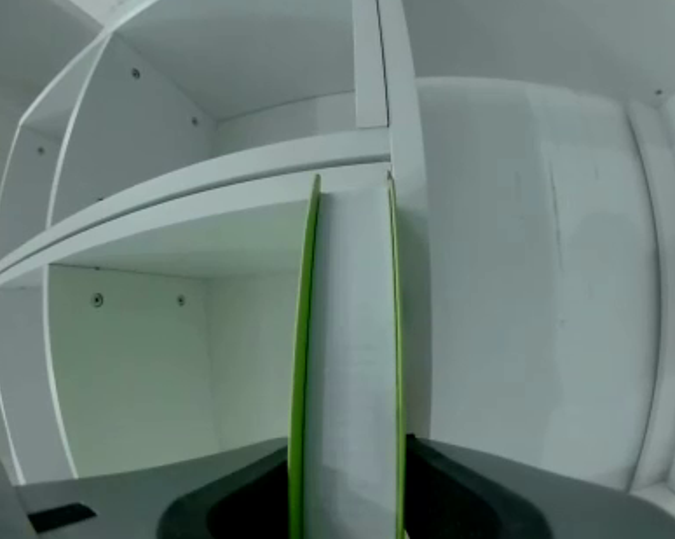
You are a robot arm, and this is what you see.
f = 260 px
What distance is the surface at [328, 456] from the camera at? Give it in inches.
Roughly 3.0 inches.
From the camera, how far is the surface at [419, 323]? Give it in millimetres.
Around 109 millimetres.
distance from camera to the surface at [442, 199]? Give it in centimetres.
Its depth is about 34.1 centimetres.
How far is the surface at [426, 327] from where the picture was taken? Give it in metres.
0.108 metres or so.
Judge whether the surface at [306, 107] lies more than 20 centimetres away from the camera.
yep
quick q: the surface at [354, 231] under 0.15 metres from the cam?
yep
